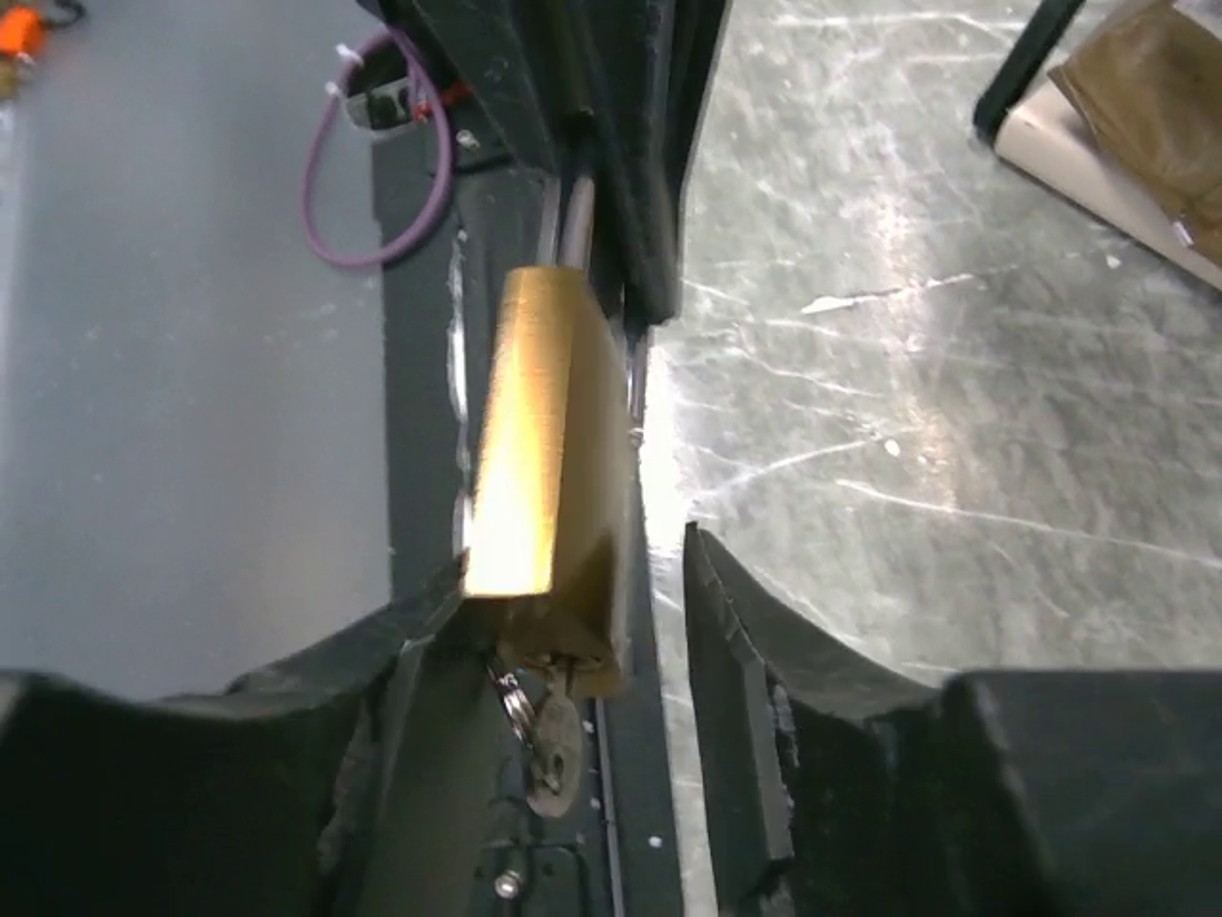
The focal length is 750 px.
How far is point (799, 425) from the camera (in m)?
0.398
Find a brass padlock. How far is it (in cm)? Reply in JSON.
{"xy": [548, 526], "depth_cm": 9.2}
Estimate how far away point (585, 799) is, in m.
0.380
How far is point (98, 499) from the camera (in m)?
0.526
